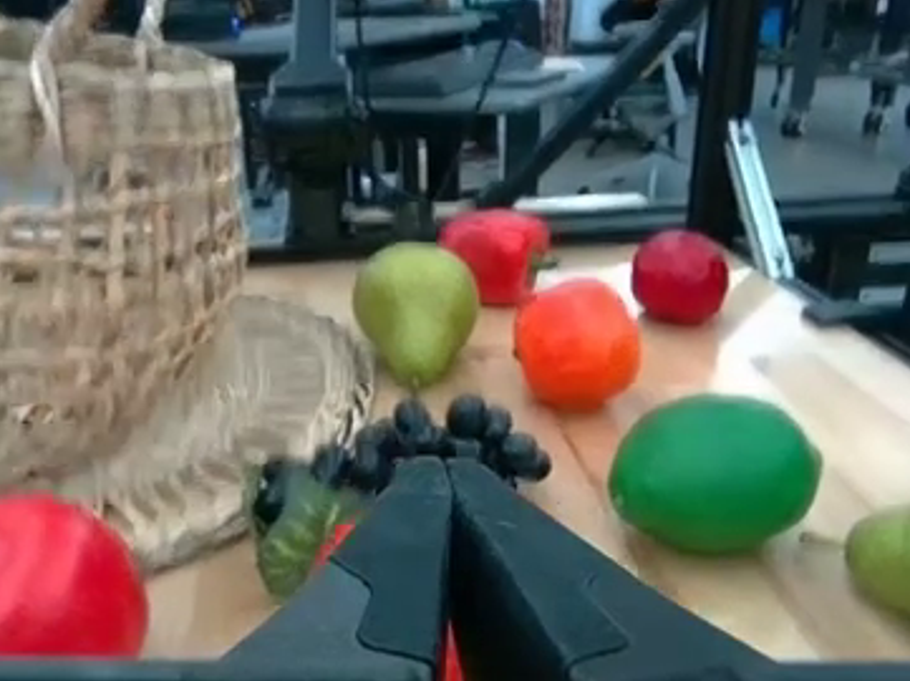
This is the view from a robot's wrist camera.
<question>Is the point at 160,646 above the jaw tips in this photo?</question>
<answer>No.</answer>
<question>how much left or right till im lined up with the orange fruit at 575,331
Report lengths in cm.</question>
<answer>Right by 10.3 cm.</answer>
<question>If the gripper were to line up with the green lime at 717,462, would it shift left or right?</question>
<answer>Right.</answer>
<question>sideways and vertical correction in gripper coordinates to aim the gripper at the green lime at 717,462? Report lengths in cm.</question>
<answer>Right by 12.9 cm and down by 9.2 cm.</answer>
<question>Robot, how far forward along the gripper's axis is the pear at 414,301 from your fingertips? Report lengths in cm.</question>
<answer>38.4 cm.</answer>
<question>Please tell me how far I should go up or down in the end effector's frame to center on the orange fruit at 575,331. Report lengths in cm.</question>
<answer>Down by 7.9 cm.</answer>
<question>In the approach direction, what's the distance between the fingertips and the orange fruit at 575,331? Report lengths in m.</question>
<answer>0.321 m.</answer>
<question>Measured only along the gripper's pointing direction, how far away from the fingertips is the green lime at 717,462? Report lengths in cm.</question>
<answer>19.2 cm.</answer>
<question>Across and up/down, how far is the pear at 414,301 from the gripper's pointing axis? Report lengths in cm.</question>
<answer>Right by 2.1 cm and down by 8.1 cm.</answer>
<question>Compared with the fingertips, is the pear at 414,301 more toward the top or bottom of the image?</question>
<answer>Top.</answer>
